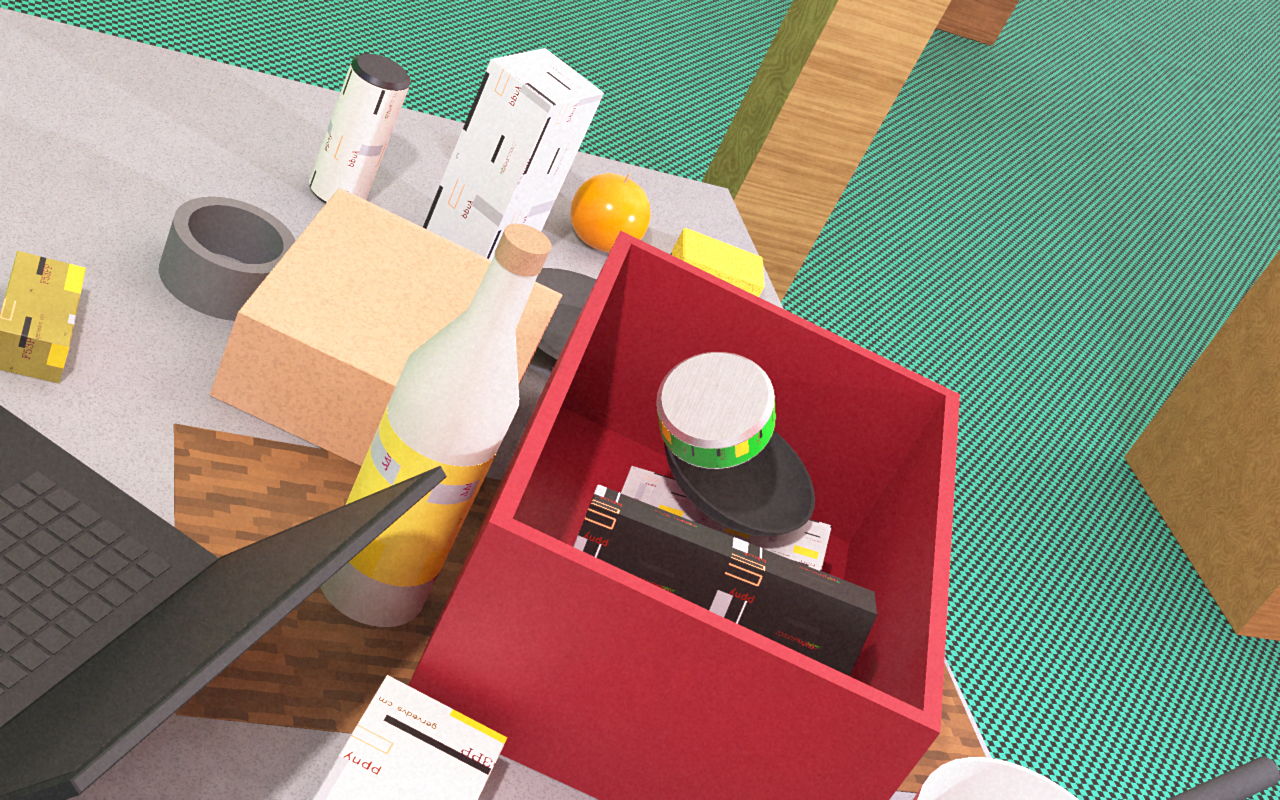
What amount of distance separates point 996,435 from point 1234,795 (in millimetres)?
1820

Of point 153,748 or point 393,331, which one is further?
point 393,331

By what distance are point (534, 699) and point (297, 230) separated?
569mm

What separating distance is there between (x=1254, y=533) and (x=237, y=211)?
198.4cm

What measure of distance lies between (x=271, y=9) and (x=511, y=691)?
2305 millimetres

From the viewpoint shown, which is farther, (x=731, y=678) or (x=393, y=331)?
(x=393, y=331)

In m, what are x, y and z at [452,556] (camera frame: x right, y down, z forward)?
(-0.135, 0.113, 1.247)

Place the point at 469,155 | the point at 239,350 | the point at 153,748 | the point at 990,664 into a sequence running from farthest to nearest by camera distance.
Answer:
the point at 990,664 > the point at 469,155 > the point at 239,350 > the point at 153,748

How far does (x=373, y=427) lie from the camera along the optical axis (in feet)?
4.137

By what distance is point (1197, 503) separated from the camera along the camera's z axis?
294.7cm

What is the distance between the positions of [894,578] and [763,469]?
0.518 feet

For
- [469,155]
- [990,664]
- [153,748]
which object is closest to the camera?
[153,748]

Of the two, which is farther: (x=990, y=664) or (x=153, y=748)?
(x=990, y=664)

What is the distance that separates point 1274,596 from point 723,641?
6.541ft

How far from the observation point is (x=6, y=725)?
37.76 inches

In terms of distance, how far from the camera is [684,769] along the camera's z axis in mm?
1096

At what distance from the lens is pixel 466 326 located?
1052 mm

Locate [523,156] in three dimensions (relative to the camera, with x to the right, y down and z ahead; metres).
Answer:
(-0.098, -0.206, 1.460)

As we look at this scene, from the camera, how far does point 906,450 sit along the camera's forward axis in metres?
1.399

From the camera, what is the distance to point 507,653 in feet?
3.522

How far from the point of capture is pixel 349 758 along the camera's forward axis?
3.340 ft

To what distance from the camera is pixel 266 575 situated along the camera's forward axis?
0.981m

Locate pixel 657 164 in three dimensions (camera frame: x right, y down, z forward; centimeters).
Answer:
(3.3, -44.7, 328.4)
